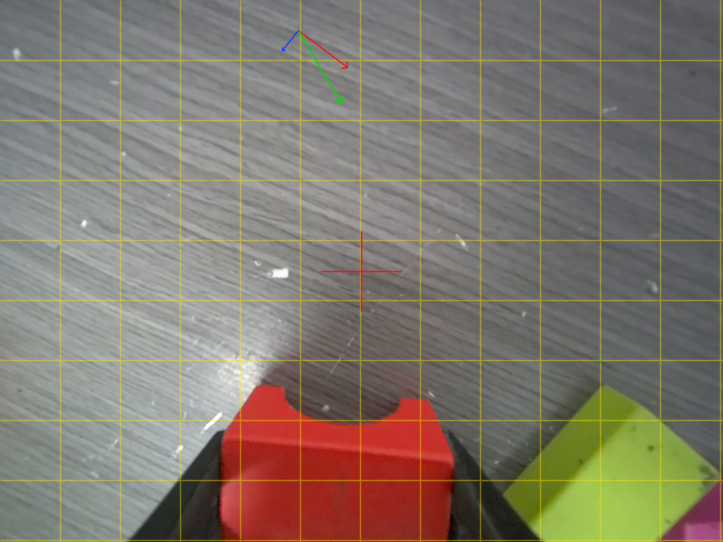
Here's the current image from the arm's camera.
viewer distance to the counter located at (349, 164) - 0.097 m
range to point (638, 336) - 0.099 m
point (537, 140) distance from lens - 0.095 m
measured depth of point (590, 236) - 0.097 m
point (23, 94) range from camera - 0.098 m
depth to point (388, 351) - 0.102 m
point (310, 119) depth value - 0.096 m
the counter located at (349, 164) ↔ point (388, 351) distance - 0.058 m
